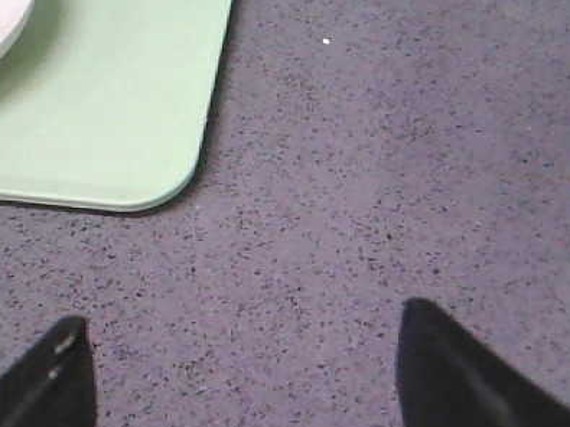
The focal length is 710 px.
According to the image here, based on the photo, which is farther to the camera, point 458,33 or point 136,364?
point 458,33

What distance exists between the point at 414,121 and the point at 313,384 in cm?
16.3

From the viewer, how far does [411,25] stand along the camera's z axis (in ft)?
1.450

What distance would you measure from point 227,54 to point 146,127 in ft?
0.249

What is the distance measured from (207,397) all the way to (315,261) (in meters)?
0.081

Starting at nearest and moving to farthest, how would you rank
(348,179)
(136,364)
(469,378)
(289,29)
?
(469,378)
(136,364)
(348,179)
(289,29)

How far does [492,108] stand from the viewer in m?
0.402

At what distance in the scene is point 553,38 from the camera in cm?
43.9

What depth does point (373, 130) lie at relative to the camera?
1.274 ft

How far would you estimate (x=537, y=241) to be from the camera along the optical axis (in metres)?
0.351

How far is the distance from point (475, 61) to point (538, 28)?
0.054 m

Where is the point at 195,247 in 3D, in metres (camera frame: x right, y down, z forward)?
(-0.043, 0.016, 0.339)

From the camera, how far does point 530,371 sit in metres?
0.312

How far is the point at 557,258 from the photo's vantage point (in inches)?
13.61

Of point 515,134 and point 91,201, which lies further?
point 515,134

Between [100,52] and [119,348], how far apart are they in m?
0.191

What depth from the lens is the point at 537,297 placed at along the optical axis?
1.092 ft

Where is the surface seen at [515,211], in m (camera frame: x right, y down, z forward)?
(0.113, -0.002, 0.360)

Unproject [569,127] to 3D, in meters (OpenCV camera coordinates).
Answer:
(0.153, -0.047, 0.396)

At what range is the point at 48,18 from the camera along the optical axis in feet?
1.413

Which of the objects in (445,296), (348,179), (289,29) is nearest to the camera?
(445,296)

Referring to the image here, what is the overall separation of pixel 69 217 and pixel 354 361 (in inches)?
6.01
